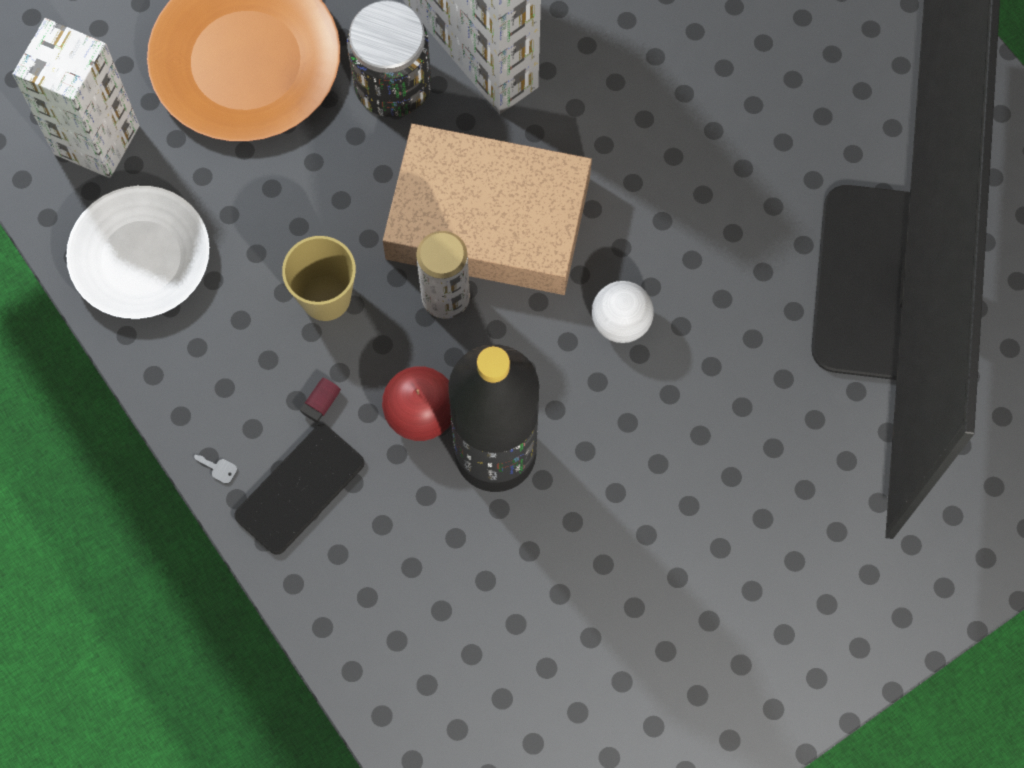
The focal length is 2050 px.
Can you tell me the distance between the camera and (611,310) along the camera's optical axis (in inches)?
85.85

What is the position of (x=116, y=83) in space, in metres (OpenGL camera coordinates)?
(-0.424, 0.322, -2.194)

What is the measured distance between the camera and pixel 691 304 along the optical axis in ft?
7.380

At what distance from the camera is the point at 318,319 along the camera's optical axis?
2.240 m

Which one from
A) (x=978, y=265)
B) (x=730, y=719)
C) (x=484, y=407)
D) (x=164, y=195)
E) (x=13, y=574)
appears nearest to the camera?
(x=978, y=265)

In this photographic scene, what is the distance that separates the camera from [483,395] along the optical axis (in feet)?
6.339

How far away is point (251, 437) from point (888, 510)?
26.71 inches

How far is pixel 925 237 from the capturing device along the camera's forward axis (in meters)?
2.047

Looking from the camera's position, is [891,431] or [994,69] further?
[891,431]

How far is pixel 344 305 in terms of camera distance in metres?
2.213

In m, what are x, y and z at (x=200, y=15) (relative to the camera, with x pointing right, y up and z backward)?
(-0.357, 0.423, -2.346)

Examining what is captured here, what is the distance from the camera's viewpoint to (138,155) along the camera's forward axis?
230.3cm

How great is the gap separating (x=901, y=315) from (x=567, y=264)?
0.358 m

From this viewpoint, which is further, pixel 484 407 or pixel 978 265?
pixel 484 407

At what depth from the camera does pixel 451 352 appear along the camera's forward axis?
7.324 ft

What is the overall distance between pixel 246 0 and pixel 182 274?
341 mm

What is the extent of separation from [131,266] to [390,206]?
29.4 cm
